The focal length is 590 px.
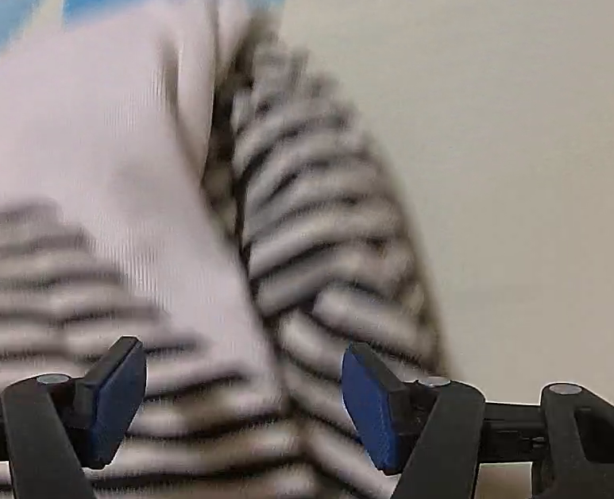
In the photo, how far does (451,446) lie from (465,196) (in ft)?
0.610

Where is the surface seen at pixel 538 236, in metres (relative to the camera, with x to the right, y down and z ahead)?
(0.097, -0.005, 0.235)

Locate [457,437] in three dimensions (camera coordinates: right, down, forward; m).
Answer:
(0.022, 0.027, 0.081)

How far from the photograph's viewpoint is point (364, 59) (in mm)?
301

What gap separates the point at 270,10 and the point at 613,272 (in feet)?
0.809

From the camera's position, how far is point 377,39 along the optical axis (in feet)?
1.002

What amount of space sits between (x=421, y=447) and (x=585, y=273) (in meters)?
0.174

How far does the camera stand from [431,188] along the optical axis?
0.256 m

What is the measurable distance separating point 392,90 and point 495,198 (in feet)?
0.258

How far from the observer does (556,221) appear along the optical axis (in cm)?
23.6

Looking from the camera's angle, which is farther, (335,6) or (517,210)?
(335,6)

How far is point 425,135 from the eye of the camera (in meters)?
0.269

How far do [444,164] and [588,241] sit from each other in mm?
74

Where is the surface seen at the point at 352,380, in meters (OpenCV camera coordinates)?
(0.009, 0.027, 0.119)

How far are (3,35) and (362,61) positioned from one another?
1.075 ft

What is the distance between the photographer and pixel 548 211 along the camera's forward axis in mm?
239

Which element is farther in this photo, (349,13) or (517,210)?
(349,13)

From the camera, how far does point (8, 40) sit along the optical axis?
42.8 centimetres

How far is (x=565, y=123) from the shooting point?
0.254m

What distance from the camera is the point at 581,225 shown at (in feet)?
0.760
